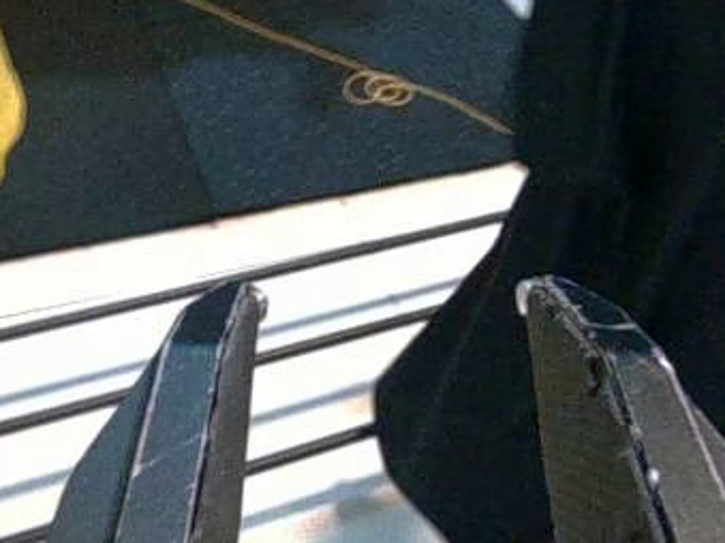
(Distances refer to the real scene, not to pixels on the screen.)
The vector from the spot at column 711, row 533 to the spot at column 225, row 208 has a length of 111.0 cm.
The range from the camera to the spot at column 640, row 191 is 42.8 cm.
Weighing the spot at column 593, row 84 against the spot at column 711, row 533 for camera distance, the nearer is the spot at column 711, row 533.
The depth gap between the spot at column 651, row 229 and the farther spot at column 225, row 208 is 72.8 cm.
